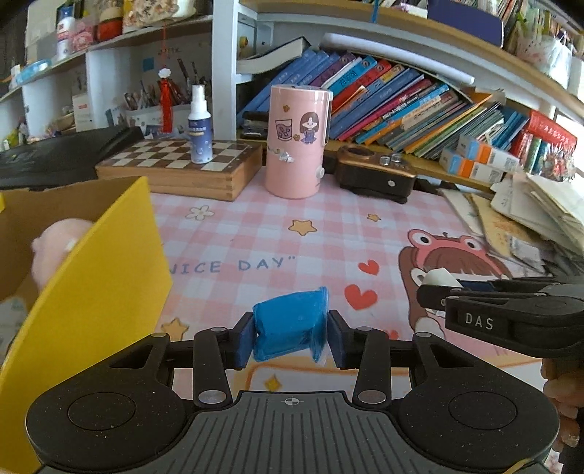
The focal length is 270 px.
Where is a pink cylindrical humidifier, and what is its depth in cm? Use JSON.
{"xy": [297, 142], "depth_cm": 34.0}
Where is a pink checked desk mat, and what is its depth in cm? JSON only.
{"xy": [255, 236], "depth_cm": 32.0}
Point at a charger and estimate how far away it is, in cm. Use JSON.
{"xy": [440, 278], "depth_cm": 19.7}
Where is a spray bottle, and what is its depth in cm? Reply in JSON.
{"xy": [200, 126], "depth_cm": 33.4}
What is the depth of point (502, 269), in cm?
30.8
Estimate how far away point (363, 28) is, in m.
0.398
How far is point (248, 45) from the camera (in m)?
0.505
